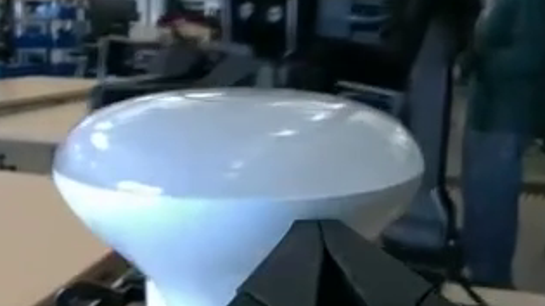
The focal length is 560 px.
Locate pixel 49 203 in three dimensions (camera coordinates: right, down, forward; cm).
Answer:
(-48.4, 10.9, 121.4)

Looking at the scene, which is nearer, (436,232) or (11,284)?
(436,232)

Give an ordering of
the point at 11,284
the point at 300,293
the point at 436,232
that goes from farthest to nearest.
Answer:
the point at 11,284 → the point at 436,232 → the point at 300,293

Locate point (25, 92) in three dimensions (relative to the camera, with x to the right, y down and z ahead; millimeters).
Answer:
(-1332, -326, 3003)

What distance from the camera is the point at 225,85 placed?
10.23 inches

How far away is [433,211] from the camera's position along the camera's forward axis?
24.09 inches

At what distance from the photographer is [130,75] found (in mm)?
314

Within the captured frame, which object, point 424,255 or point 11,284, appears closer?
point 424,255

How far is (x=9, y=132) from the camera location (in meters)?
2.259

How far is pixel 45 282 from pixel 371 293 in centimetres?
84.5

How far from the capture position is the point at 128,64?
0.314 metres

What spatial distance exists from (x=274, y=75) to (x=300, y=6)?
0.036 m

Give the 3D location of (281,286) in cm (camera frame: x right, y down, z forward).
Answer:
(0.1, 1.8, 7.5)

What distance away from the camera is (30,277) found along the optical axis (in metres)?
0.842

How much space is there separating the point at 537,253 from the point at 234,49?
10.681 ft

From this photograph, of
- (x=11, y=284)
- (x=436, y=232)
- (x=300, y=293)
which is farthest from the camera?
(x=11, y=284)

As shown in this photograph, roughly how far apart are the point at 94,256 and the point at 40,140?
54.87 inches

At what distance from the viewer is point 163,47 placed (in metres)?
0.294

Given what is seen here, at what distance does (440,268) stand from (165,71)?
464mm

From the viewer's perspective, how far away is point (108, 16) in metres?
5.488

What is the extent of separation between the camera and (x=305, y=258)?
85 millimetres

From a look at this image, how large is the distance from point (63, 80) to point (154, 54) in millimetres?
3598
